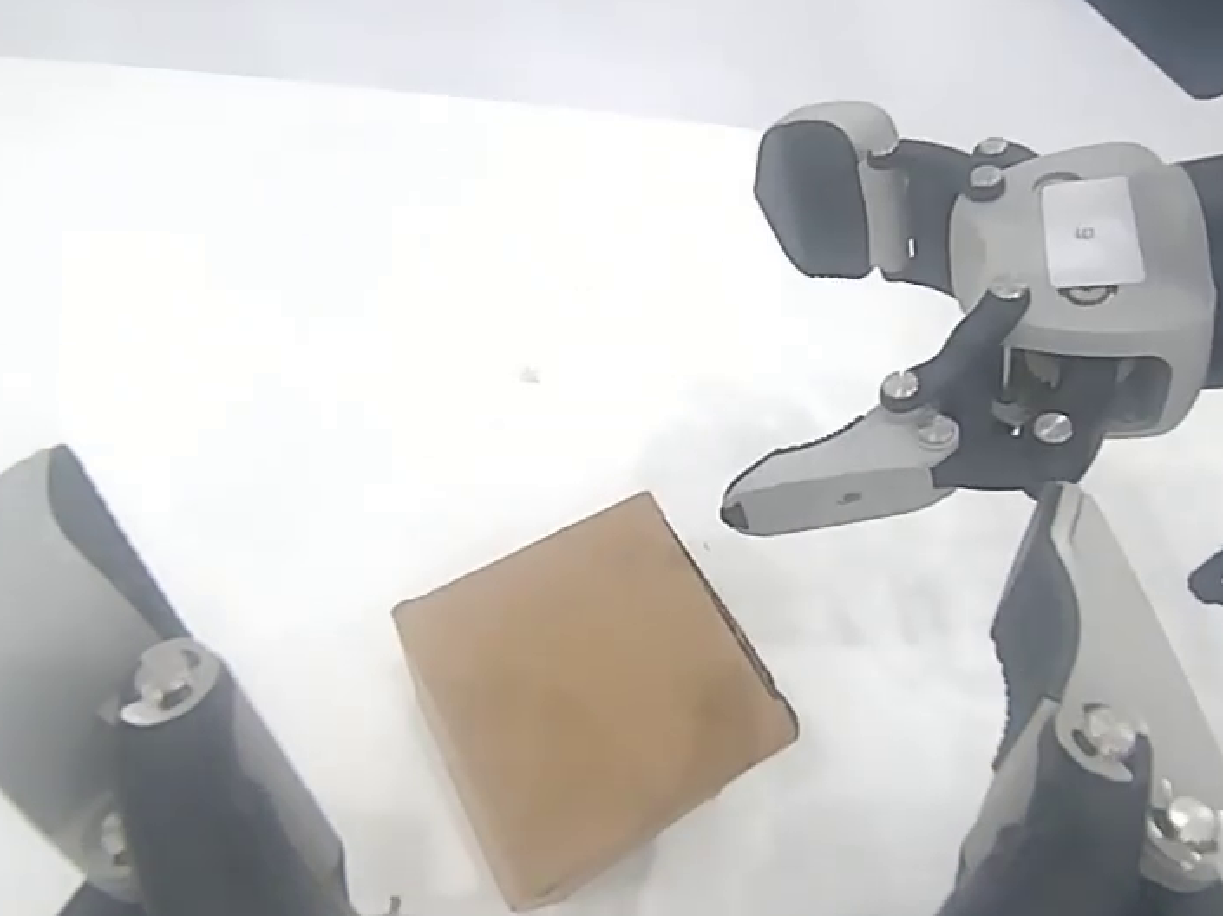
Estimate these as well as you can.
The real-world width of the white label at (1090,224) is close to 0.8 in.
The cardboard at (588,687) measures 3.2 in across.
In the real scene, the cardboard at (588,687) and the white label at (1090,224) are separated by 6.6 in, point to point.
